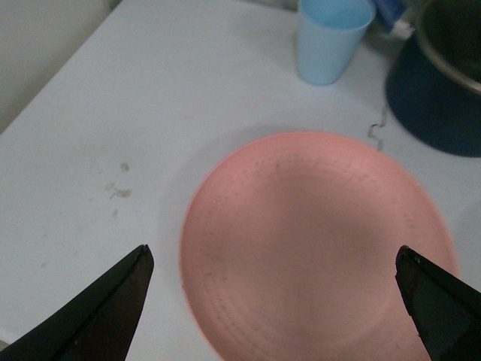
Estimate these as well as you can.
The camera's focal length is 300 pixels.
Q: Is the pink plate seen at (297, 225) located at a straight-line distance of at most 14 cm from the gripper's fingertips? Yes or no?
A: no
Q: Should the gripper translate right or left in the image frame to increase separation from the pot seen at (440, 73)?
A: left
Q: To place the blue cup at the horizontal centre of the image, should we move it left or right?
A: left
